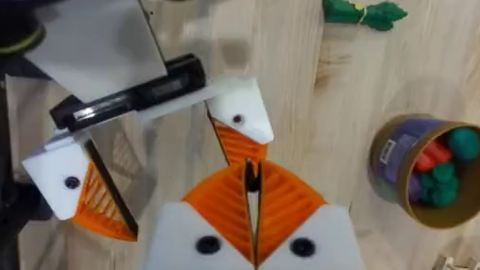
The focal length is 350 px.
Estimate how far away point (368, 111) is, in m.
0.481
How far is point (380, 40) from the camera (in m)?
0.454
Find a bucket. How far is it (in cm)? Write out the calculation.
Location: (401, 140)
Opposite edges: (422, 222), (444, 120)
Size in pixels = sqrt((444 - 422)^2 + (222 - 120)^2) = 104 px
Actual size ≈ 13.8 cm
Distance from the camera = focal length * actual size / size in pixels = 350 * 13.8 / 104 = 46.4 cm
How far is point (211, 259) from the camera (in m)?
0.124
